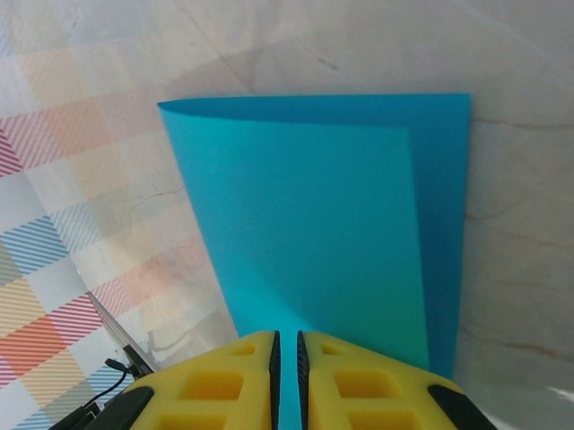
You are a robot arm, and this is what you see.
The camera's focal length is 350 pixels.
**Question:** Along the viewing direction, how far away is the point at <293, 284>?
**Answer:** 10.3 cm

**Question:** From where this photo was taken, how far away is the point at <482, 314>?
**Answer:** 6.8 cm

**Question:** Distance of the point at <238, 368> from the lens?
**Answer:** 6.9 cm

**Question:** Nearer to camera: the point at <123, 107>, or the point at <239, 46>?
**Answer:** the point at <239, 46>

